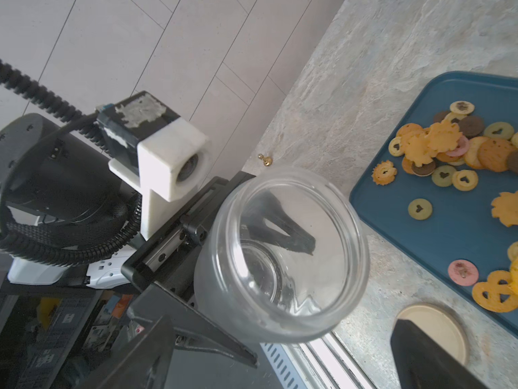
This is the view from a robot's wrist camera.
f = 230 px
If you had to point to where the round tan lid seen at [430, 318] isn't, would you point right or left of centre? left
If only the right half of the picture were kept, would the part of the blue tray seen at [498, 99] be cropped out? no
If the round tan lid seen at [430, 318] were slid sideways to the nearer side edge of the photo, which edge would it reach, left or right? right
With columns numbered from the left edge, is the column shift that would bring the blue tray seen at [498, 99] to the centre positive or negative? negative
